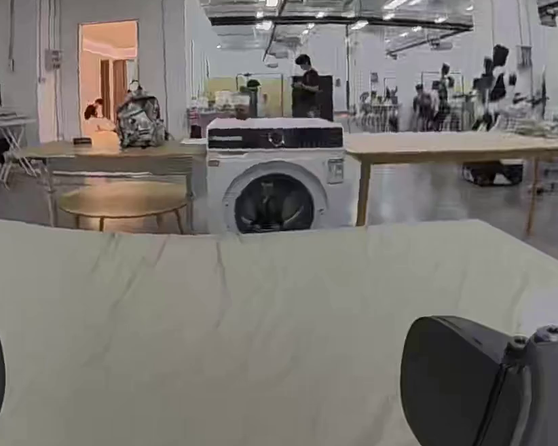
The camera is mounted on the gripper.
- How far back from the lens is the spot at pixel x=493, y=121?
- About 4.01 meters
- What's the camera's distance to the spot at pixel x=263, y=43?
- About 7.90 meters
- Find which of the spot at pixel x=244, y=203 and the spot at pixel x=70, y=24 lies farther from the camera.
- The spot at pixel x=70, y=24
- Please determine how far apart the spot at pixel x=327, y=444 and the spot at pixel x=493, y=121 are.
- About 4.52 meters
